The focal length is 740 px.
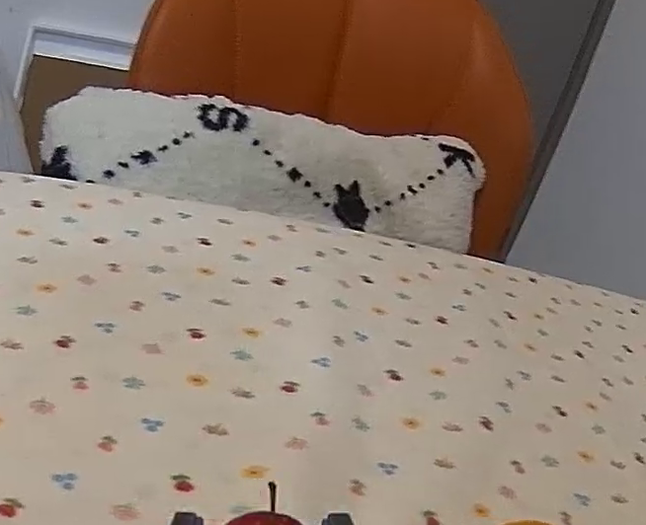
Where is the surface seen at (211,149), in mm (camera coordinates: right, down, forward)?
(-101, -105, 668)

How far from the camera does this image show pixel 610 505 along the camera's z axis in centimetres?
27.9

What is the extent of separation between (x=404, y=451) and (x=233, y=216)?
19.0 centimetres

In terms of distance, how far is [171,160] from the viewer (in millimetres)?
648

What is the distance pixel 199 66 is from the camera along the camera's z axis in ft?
2.402

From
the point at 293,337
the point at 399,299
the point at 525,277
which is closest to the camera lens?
the point at 293,337

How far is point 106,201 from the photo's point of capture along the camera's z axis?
38.1cm

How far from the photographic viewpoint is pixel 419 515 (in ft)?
0.785

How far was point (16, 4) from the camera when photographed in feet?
5.082

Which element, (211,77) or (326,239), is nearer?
(326,239)

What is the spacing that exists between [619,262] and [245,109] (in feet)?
3.925

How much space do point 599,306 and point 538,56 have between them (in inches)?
60.18

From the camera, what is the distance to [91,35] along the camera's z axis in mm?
1626

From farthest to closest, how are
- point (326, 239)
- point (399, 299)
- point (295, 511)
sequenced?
point (326, 239), point (399, 299), point (295, 511)

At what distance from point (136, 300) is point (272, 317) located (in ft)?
0.200

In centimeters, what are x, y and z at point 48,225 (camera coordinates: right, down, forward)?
(-13.3, -2.0, 34.1)

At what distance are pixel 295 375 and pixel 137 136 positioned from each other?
1.358ft

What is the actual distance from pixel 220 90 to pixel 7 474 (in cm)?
61.5

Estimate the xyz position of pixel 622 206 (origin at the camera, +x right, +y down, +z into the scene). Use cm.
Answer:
(71.1, -14.7, 164.7)

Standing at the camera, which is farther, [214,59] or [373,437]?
[214,59]

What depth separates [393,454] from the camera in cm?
26.7

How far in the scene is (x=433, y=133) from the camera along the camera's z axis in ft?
2.853

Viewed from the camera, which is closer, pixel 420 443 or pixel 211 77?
pixel 420 443
